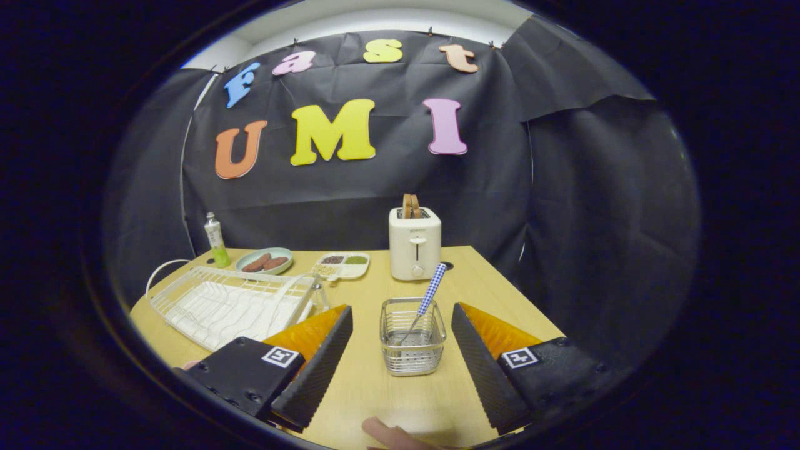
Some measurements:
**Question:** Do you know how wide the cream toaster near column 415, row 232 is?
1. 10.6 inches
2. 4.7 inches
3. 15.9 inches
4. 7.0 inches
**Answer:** 2.

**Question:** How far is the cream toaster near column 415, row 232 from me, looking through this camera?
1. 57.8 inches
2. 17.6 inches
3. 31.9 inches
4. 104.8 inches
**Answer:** 2.

